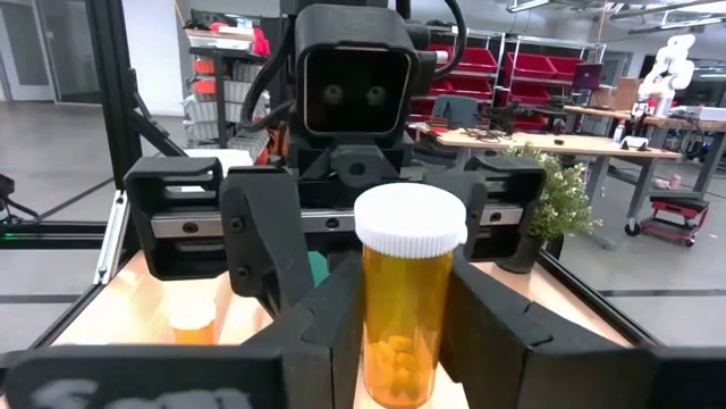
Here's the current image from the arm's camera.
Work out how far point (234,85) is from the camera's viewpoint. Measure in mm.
2450 millimetres.
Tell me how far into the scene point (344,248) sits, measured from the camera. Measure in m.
0.180 metres.
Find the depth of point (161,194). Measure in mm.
161 millimetres.
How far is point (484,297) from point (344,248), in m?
0.109 metres.
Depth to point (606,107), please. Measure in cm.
347.6 centimetres.
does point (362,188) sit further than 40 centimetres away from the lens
No.
